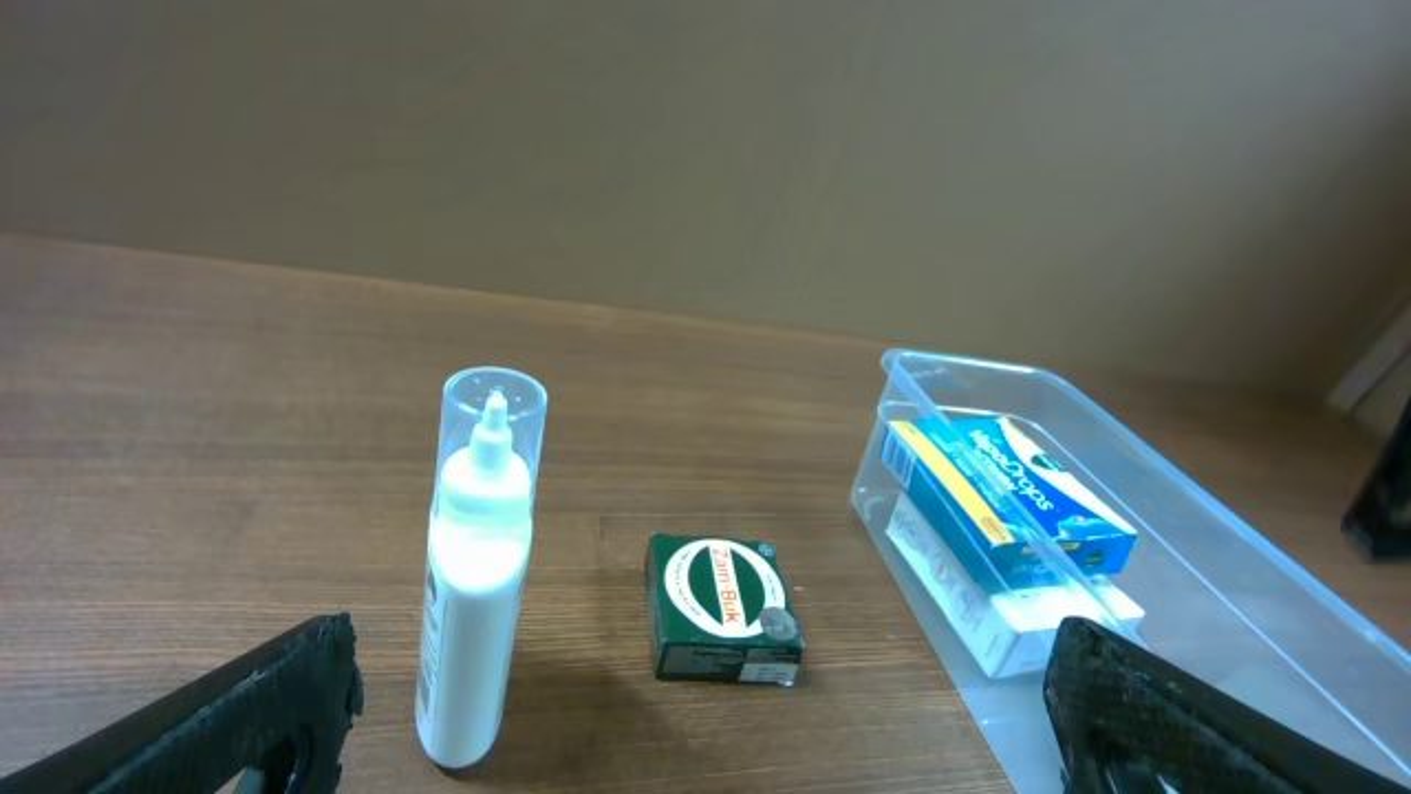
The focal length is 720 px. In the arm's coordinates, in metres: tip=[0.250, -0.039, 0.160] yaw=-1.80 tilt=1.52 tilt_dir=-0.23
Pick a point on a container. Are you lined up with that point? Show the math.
Container: at (1246, 620)
Where the gripper would land if it went straight down: below the image
Offset right in the image: about 0.270 m
Offset up in the image: about 0.169 m
Image right, in the arm's axes = (cos(yaw), sin(yaw)) = (cos(-1.80), sin(-1.80)) = (-0.227, -0.974)
Image up, in the arm's axes = (-sin(yaw), cos(yaw)) = (0.974, -0.227)
Move = offset right * image right + offset up * image up = 0.270 * (-0.227, -0.974) + 0.169 * (0.974, -0.227) = (0.103, -0.301) m
Target = tip + move = (0.250, -0.039) + (0.103, -0.301) = (0.353, -0.340) m
Length of the move = sqrt(0.103^2 + (-0.301)^2) = 0.318 m
Lined up (within 0.02 m)? 0.318 >= 0.02, so no
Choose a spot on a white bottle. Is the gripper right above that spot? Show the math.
White bottle: at (492, 400)
Where the gripper would land if it went straight down: below the image
Offset right in the image: about -0.057 m
Offset up in the image: about 0.111 m
Image right, in the arm's axes = (cos(yaw), sin(yaw)) = (cos(-1.80), sin(-1.80)) = (-0.227, -0.974)
Image up, in the arm's axes = (-sin(yaw), cos(yaw)) = (0.974, -0.227)
Move = offset right * image right + offset up * image up = -0.057 * (-0.227, -0.974) + 0.111 * (0.974, -0.227) = (0.121, 0.030) m
Target = tip + move = (0.250, -0.039) + (0.121, 0.030) = (0.371, -0.009) m
Length of the move = sqrt(0.121^2 + 0.030^2) = 0.125 m
Lined up (within 0.02 m)? 0.125 >= 0.02, so no
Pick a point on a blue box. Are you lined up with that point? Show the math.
Blue box: at (973, 462)
Where the gripper would land if it went straight down: below the image
Offset right in the image: about 0.157 m
Offset up in the image: about 0.244 m
Image right, in the arm's axes = (cos(yaw), sin(yaw)) = (cos(-1.80), sin(-1.80)) = (-0.227, -0.974)
Image up, in the arm's axes = (-sin(yaw), cos(yaw)) = (0.974, -0.227)
Move = offset right * image right + offset up * image up = 0.157 * (-0.227, -0.974) + 0.244 * (0.974, -0.227) = (0.202, -0.208) m
Target = tip + move = (0.250, -0.039) + (0.202, -0.208) = (0.452, -0.247) m
Length of the move = sqrt(0.202^2 + (-0.208)^2) = 0.290 m
Lined up (within 0.02 m)? 0.290 >= 0.02, so no
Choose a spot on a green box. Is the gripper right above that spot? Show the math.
Green box: at (728, 638)
Where the gripper would land if it went straight down: below the image
Offset right in the image: about 0.035 m
Offset up in the image: about 0.148 m
Image right, in the arm's axes = (cos(yaw), sin(yaw)) = (cos(-1.80), sin(-1.80)) = (-0.227, -0.974)
Image up, in the arm's axes = (-sin(yaw), cos(yaw)) = (0.974, -0.227)
Move = offset right * image right + offset up * image up = 0.035 * (-0.227, -0.974) + 0.148 * (0.974, -0.227) = (0.136, -0.068) m
Target = tip + move = (0.250, -0.039) + (0.136, -0.068) = (0.386, -0.107) m
Length of the move = sqrt(0.136^2 + (-0.068)^2) = 0.152 m
Lined up (within 0.02 m)? 0.152 >= 0.02, so no
